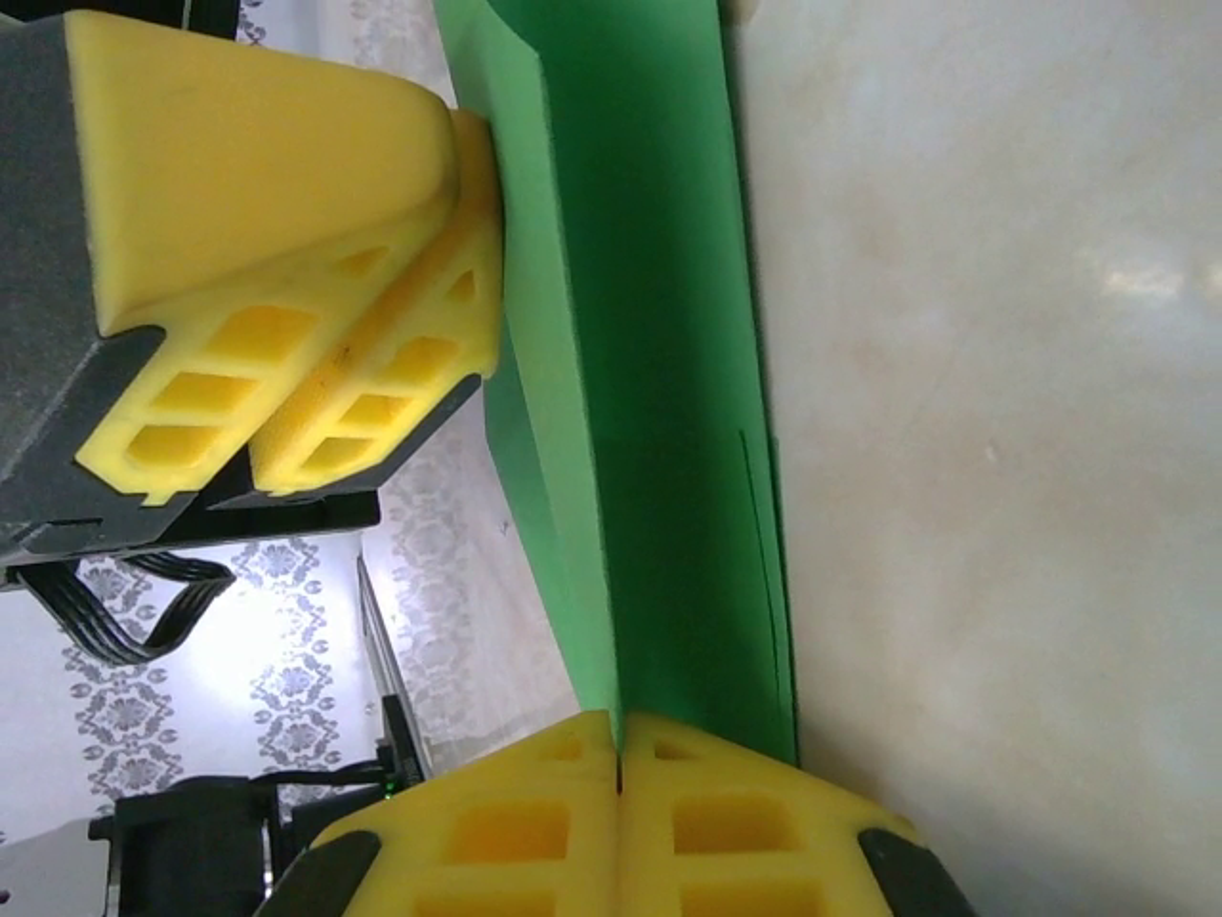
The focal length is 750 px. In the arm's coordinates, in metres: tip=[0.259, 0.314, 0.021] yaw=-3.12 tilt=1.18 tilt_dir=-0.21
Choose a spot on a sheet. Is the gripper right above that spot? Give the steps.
Sheet: at (650, 383)
Where the gripper would land: (696, 729)
Offset right in the picture ≈ -0.006 m
Offset up in the picture ≈ 0.045 m
Picture right, in the arm's axes = (cos(yaw), sin(yaw)) = (cos(-3.12), sin(-3.12)) = (-1.000, -0.022)
Picture up, in the arm's axes = (-sin(yaw), cos(yaw)) = (0.022, -1.000)
Move = offset right · picture right + offset up · picture up = -0.006 · (-1.000, -0.022) + 0.045 · (0.022, -1.000) = (0.007, -0.045) m
Target = tip + move = (0.259, 0.314) + (0.007, -0.045) = (0.266, 0.269) m
Distance to move = √(0.007² + (-0.045)²) = 0.046 m
Lined up (within 0.02 m)? 0.046 ≥ 0.02, so no
